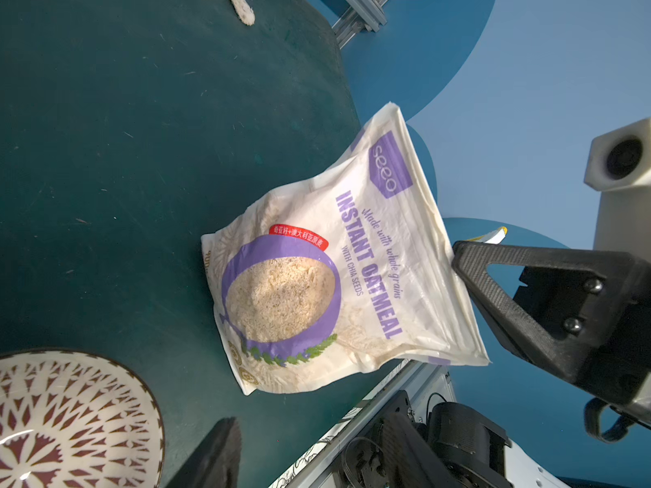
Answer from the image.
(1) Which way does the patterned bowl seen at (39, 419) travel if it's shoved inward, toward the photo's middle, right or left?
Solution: right
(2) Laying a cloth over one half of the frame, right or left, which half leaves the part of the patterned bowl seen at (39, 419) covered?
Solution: left
